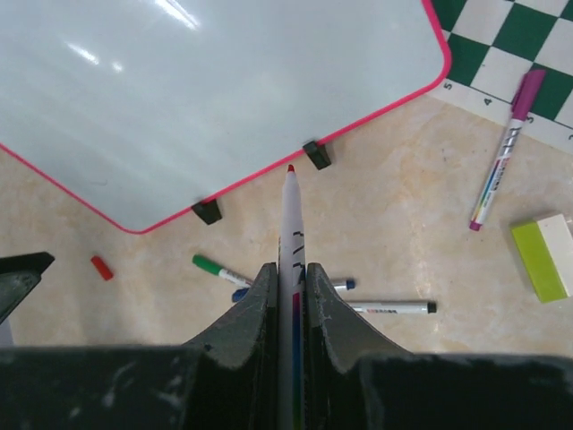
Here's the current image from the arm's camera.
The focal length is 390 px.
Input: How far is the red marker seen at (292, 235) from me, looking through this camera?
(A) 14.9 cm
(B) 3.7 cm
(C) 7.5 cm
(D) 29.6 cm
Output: A
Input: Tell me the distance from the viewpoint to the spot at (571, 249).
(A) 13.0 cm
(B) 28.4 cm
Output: B
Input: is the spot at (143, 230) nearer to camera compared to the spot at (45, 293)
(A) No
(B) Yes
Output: B
